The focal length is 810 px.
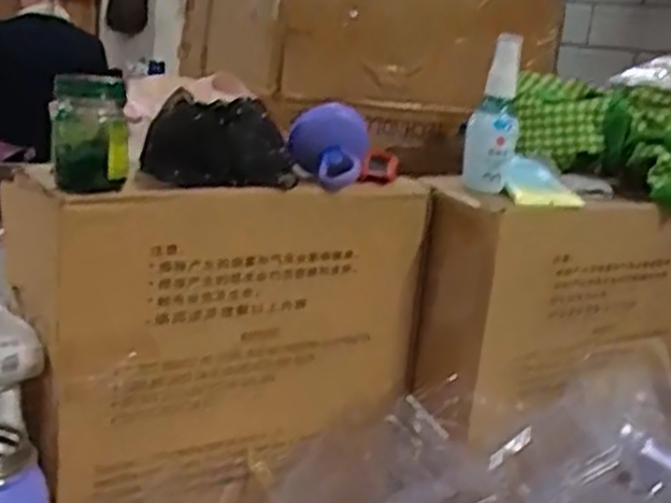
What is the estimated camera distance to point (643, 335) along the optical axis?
722 millimetres

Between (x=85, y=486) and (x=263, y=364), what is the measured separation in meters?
0.142

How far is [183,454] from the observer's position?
1.866 feet

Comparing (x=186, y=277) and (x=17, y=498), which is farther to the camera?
(x=186, y=277)

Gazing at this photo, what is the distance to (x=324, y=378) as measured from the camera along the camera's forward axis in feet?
2.032

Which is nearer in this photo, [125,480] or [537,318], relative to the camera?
[125,480]

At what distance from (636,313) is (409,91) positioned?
12.65 inches

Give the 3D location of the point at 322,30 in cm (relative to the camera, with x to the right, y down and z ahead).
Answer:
(-1.3, -21.6, 79.5)

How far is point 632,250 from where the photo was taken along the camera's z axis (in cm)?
67.9

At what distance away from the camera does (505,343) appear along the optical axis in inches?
24.41

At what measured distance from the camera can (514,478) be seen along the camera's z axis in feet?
1.868

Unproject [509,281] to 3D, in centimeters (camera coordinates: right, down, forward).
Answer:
(13.0, 2.2, 60.0)

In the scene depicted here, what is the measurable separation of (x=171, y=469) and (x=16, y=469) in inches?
5.40

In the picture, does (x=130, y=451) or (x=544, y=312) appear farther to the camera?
(x=544, y=312)

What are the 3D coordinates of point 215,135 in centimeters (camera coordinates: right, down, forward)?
(-7.8, -7.6, 53.4)

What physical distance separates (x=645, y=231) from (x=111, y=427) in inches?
17.82

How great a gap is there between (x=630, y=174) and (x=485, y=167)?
19.2 cm

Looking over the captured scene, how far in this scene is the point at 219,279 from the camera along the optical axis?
0.548 metres

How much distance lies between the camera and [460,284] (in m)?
0.615

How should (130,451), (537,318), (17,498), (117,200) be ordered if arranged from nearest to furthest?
(17,498)
(117,200)
(130,451)
(537,318)

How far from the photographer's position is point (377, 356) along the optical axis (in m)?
0.637

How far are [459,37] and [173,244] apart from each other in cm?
45.1

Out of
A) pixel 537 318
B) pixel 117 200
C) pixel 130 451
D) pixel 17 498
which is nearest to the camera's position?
pixel 17 498
